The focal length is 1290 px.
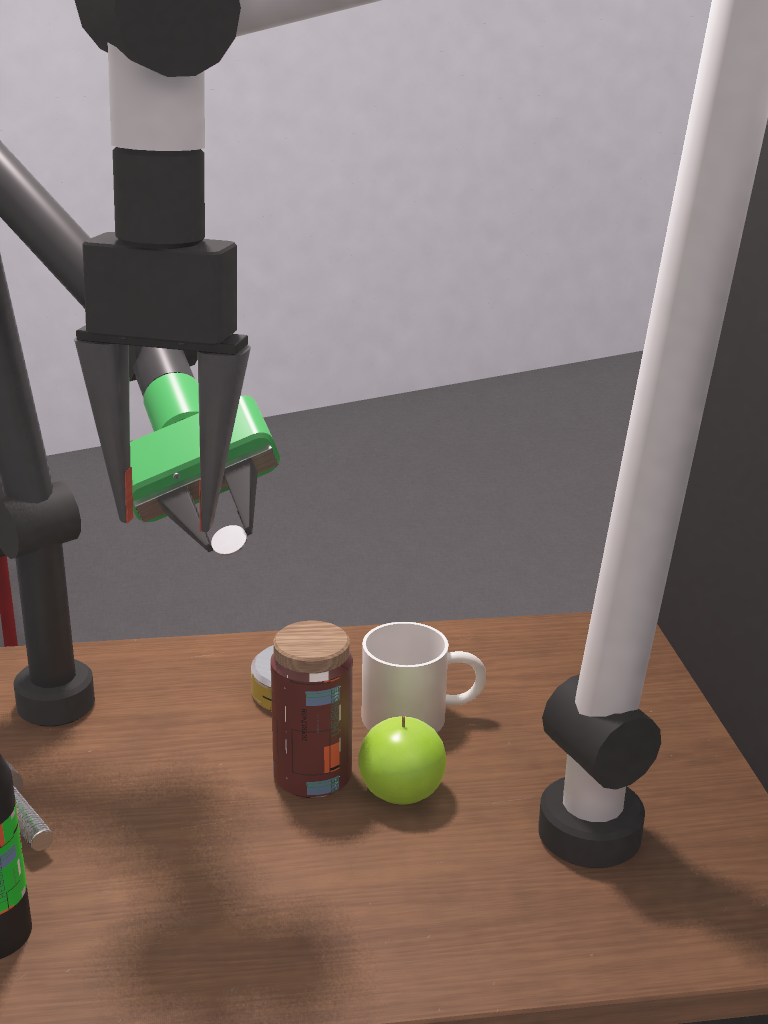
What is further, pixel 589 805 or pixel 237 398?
pixel 589 805

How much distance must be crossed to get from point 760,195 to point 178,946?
75.7 cm

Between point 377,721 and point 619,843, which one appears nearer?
point 619,843

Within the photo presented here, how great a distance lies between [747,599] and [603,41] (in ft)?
10.923

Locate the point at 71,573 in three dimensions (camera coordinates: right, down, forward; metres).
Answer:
(-0.746, 0.147, 3.074)

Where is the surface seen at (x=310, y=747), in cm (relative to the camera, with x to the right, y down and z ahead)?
(-6.1, 19.6, 107.1)

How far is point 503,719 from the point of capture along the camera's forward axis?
1211 millimetres

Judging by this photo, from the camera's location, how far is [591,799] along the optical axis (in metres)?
1.017

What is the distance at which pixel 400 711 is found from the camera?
116.2 cm

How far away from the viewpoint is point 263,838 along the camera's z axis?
105.3 cm

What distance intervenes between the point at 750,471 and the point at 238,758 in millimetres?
517

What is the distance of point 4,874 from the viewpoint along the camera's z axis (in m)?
0.906

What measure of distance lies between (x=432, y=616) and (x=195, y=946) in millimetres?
1994

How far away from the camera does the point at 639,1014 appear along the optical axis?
35.96 inches

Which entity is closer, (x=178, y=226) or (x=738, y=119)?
(x=178, y=226)

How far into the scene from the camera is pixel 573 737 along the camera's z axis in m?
0.996

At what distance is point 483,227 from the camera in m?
4.115
